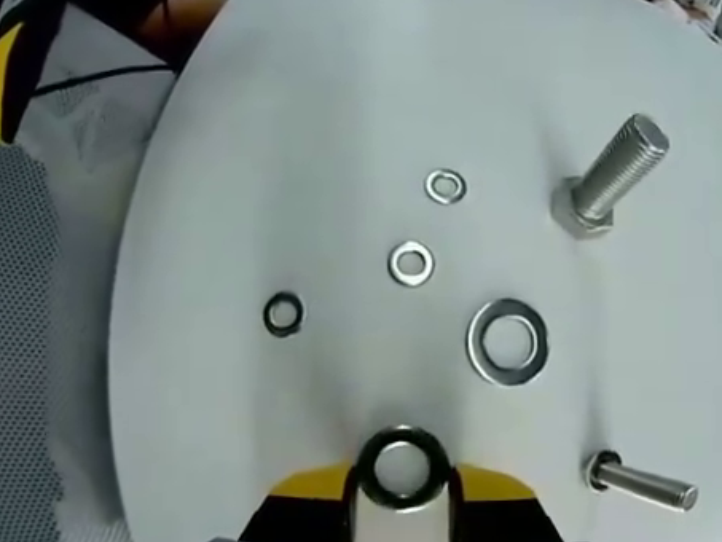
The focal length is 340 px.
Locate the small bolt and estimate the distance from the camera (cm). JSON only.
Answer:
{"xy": [643, 485], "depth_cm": 6.6}

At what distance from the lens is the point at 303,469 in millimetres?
115

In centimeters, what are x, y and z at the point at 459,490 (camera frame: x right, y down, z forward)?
(2.7, 6.0, 7.6)

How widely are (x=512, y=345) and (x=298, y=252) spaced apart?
9.7cm

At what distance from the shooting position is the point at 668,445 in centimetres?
9.5

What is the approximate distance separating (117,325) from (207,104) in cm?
15.0

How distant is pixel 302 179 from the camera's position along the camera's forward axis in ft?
0.522

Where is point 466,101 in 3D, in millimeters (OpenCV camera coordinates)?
(56, -98, 168)

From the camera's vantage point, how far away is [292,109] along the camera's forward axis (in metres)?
0.179

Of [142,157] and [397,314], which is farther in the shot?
[142,157]

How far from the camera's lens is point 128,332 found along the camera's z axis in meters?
0.145

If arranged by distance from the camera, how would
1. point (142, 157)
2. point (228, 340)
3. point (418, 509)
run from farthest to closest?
point (142, 157)
point (228, 340)
point (418, 509)

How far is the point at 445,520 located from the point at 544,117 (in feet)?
0.692

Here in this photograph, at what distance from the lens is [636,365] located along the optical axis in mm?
112

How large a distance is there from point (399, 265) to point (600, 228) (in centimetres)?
9.4

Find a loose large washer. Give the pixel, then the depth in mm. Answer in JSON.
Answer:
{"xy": [475, 340], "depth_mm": 125}

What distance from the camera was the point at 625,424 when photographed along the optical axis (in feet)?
0.339

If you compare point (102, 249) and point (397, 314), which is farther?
point (102, 249)

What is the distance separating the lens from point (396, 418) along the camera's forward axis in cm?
11.9

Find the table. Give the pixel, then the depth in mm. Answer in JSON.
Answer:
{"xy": [348, 72], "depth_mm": 186}

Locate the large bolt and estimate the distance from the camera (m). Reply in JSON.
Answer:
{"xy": [606, 176], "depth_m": 0.104}
